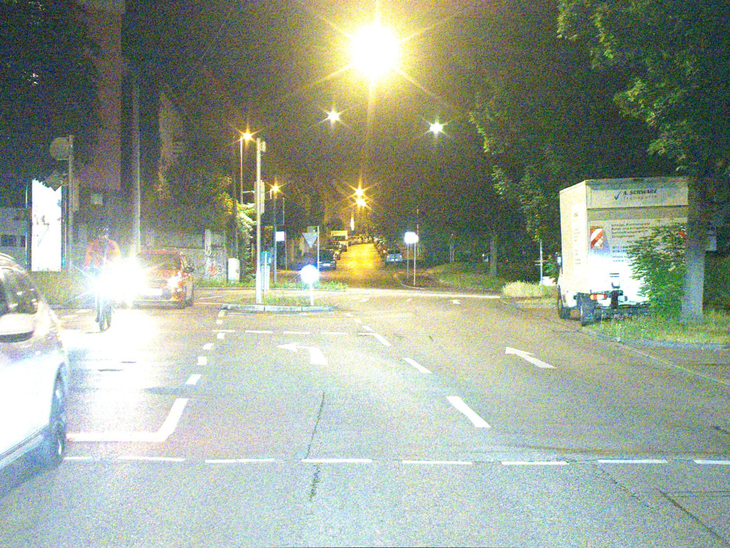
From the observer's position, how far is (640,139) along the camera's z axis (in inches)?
1772

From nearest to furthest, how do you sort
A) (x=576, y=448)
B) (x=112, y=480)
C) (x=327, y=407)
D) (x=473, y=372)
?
(x=112, y=480) → (x=576, y=448) → (x=327, y=407) → (x=473, y=372)

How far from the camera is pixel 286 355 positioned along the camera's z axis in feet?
74.6

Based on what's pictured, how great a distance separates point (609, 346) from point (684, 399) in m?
9.84

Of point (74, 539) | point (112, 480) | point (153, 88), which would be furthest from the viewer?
point (153, 88)

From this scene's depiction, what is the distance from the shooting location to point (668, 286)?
29.2m

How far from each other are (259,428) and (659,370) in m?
9.13

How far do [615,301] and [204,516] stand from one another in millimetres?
24106

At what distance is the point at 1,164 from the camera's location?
161ft

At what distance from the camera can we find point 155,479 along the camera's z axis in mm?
10543

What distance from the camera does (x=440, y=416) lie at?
1492cm

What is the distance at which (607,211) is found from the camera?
31484 millimetres

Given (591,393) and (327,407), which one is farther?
(591,393)

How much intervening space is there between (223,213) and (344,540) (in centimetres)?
6682

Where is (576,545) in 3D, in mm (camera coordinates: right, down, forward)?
(1123, 1434, 8312)

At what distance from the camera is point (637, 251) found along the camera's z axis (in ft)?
104

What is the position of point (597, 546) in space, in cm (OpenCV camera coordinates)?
(124, 143, 828)

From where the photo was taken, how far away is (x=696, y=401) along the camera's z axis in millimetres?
16828

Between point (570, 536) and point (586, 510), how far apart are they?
861 mm

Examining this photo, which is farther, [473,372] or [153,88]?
[153,88]

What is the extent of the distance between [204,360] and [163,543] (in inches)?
521

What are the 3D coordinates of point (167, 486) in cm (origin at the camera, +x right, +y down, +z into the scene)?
(-131, 139, 1038)

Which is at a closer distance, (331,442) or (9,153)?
(331,442)
